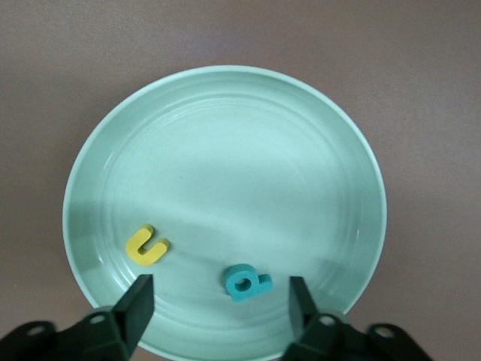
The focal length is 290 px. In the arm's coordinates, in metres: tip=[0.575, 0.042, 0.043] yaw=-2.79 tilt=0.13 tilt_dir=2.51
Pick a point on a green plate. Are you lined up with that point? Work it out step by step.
Green plate: pixel (226, 113)
Where the gripper would land: (222, 253)
Gap right in the picture ~ 0.005 m
Gap up in the picture ~ 0.096 m
Picture right, in the arm's axes = (cos(yaw), sin(yaw)) = (cos(-2.79), sin(-2.79)) = (-0.939, -0.344)
Picture up, in the arm's axes = (-sin(yaw), cos(yaw)) = (0.344, -0.939)
Move = gap right * picture right + gap up * picture up = 0.005 * (-0.939, -0.344) + 0.096 * (0.344, -0.939) = (0.028, -0.092) m
New position = tip + move = (0.575, 0.042) + (0.028, -0.092) = (0.603, -0.050) m
Length of the move = sqrt(0.028**2 + (-0.092)**2) = 0.096 m
Lined up (within 0.02 m)? 0.096 >= 0.02, so no
